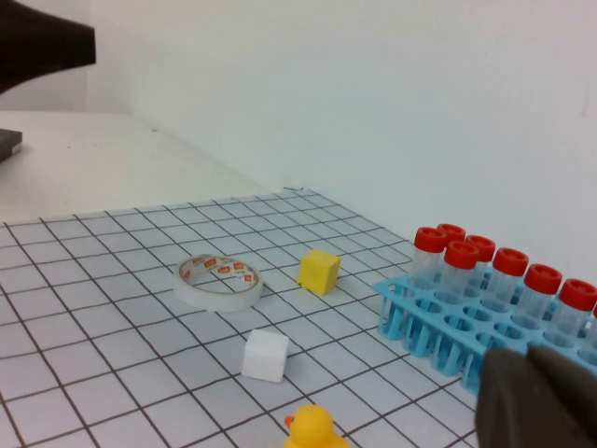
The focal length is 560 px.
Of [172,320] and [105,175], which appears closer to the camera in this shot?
[172,320]

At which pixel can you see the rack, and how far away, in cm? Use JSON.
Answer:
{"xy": [420, 322], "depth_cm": 53.2}

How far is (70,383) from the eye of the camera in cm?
42.2

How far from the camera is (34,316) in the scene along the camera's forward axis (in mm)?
490

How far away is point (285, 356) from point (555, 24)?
0.477m

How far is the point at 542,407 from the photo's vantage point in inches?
3.44

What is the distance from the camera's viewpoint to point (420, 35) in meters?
0.760

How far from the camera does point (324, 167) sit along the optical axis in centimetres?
93.8

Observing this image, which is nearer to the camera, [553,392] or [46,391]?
[553,392]

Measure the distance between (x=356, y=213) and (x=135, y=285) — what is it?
42.8 cm

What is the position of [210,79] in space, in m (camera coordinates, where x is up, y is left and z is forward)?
(0.298, 0.159, 1.116)

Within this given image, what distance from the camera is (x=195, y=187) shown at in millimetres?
977

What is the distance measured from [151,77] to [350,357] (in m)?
0.946

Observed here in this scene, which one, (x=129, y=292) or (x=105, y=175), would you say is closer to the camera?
(x=129, y=292)

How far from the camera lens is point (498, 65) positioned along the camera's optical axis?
686 mm

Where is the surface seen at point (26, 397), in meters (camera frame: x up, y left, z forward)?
(-0.118, 0.187, 0.402)

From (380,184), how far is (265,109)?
28.4cm

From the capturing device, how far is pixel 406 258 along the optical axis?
0.761 m
